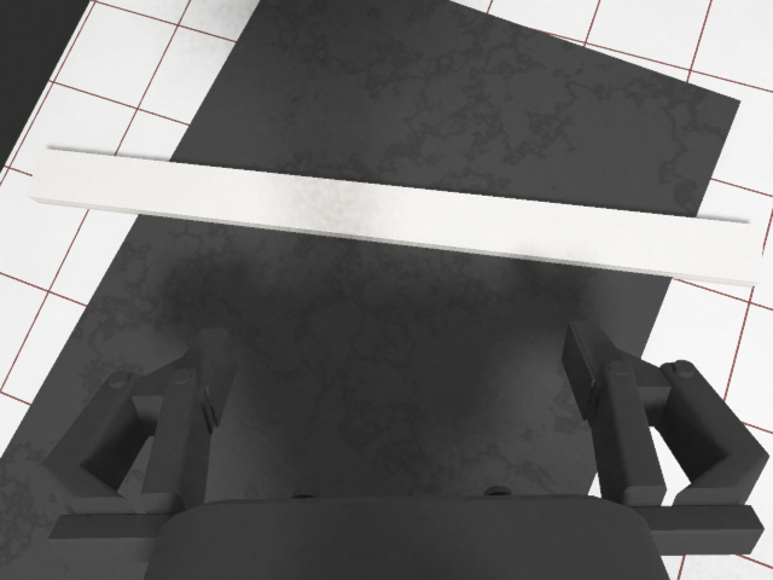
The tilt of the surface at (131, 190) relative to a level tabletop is 0°.
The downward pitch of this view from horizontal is 77°.
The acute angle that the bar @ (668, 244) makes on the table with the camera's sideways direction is 8°.
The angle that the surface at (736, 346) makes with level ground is 0°.
